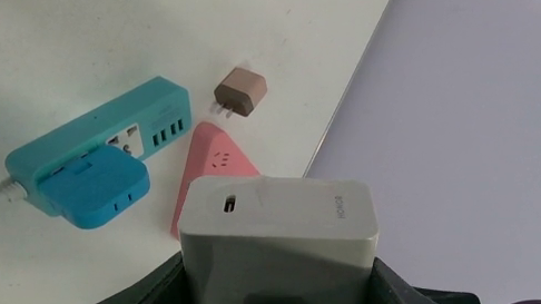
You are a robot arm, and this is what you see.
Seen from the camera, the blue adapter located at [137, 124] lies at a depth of 368 millimeters.
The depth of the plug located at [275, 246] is 115 millimeters.
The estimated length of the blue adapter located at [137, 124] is 159 millimeters.
